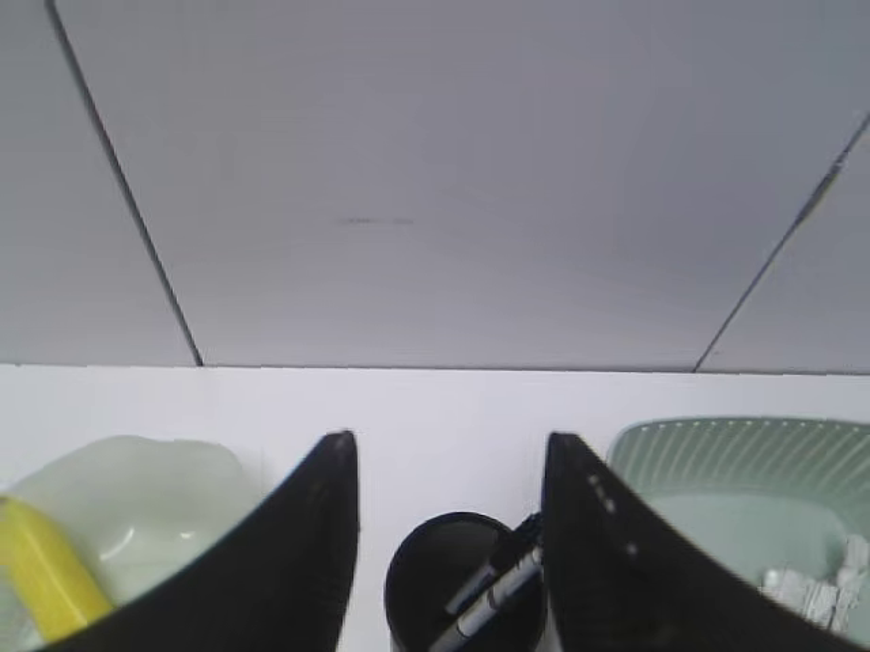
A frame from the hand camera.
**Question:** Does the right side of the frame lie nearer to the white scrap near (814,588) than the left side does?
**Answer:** yes

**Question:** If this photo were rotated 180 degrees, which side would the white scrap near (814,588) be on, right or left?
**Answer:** left

